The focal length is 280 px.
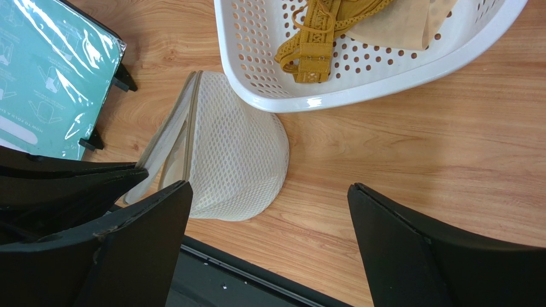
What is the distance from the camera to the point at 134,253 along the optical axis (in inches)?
3.50

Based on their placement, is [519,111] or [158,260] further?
[519,111]

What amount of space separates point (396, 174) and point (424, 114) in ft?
0.21

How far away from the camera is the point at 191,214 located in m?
0.26

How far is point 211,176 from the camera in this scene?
24.8 cm

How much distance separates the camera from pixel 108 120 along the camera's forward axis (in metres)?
0.53

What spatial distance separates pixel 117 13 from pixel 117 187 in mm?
452

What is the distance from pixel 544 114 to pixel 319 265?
24.8 cm

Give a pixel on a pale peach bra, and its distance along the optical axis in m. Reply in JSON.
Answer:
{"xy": [410, 22], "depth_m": 0.260}

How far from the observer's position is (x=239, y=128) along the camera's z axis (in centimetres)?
26.6

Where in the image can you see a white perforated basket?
(384, 76)

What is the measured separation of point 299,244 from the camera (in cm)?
32.7

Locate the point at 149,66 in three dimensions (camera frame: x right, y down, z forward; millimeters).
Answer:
(-204, -147, 467)

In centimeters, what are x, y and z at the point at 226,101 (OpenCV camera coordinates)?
(-4.1, -4.8, 25.9)

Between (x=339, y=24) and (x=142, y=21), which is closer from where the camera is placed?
(x=339, y=24)

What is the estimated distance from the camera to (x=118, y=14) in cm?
51.4

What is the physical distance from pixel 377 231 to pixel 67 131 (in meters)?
0.59

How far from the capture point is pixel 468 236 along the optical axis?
0.07m

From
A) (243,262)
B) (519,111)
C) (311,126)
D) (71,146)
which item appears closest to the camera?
(519,111)

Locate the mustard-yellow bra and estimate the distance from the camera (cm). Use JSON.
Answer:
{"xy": [314, 38], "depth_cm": 28.4}
